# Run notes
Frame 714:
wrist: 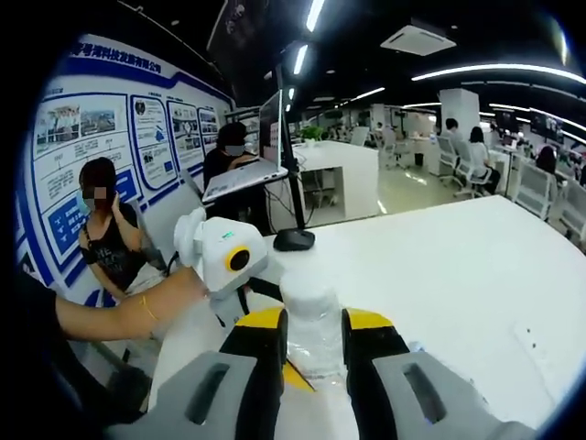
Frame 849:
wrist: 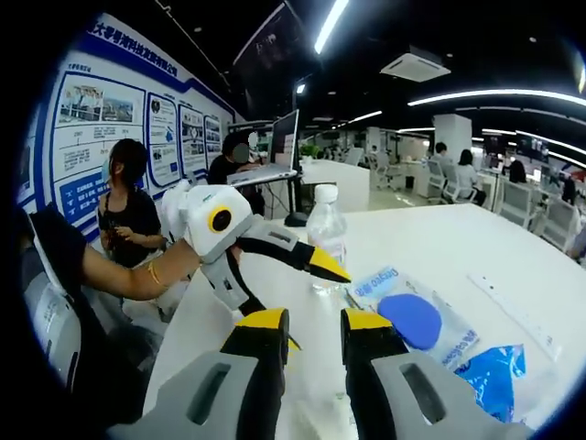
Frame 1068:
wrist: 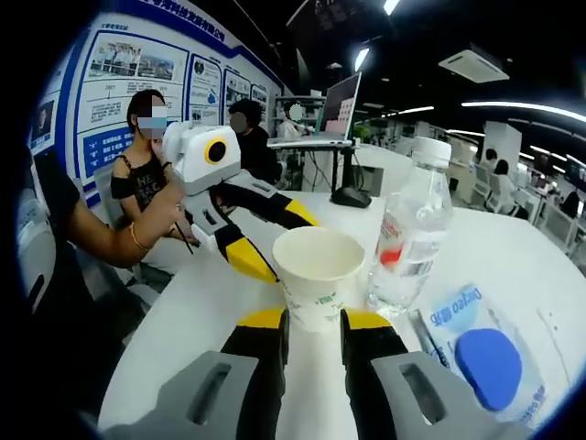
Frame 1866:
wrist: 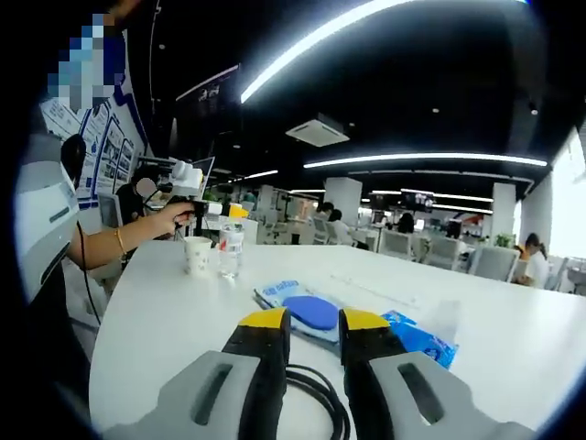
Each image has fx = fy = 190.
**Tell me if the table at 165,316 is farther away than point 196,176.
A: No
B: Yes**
A

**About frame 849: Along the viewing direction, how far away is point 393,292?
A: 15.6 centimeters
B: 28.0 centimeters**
B

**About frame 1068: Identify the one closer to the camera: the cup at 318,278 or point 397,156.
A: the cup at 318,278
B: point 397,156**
A

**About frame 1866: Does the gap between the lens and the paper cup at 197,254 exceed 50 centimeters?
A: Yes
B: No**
B

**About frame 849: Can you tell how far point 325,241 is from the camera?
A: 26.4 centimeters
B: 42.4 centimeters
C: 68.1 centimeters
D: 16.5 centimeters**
A

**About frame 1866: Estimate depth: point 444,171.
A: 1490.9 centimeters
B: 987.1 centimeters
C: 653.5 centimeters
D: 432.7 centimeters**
D

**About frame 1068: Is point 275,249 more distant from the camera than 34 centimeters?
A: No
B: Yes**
A

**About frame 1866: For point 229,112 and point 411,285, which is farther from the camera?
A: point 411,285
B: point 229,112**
B

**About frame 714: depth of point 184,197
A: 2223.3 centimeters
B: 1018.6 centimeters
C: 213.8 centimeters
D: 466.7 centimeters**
C

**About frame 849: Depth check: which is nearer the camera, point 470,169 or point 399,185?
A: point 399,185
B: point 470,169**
B

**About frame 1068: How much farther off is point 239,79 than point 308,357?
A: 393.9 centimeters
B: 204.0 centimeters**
B

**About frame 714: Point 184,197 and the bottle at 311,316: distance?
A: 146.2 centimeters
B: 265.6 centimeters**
B

